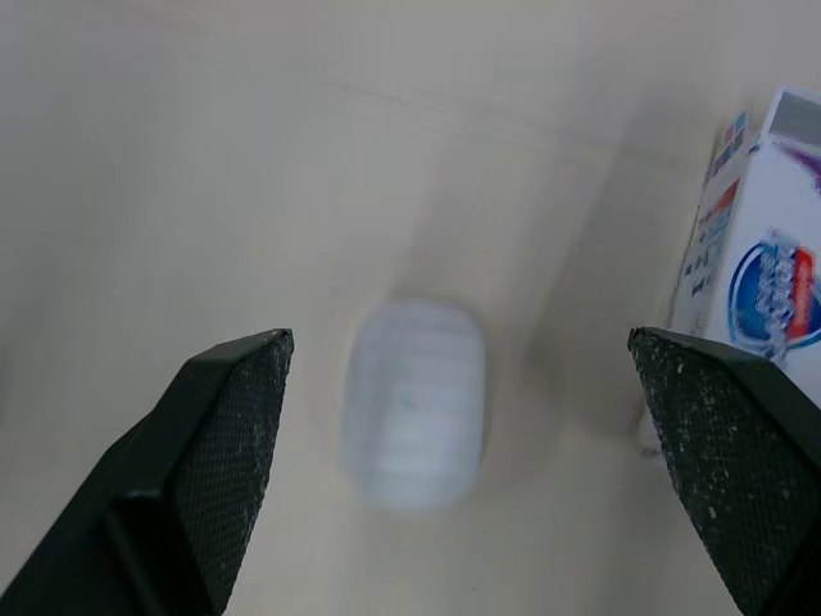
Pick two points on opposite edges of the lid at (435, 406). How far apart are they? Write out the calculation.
True size: about 4.2 cm
Endpoints: (345, 401), (487, 410)
Apparent size = sqrt((487 - 345)^2 + (410 - 401)^2) = 142 px
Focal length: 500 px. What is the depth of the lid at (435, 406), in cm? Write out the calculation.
Distance = focal length * true size / apparent size = 500 * 4.2 / 142 = 14.8 cm
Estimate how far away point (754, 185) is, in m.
0.15
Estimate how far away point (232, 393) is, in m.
0.07
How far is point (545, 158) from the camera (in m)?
0.17
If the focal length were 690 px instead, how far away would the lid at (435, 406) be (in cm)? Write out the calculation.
Distance = focal length * true size / apparent size = 690 * 4.2 / 142 = 20.4 cm
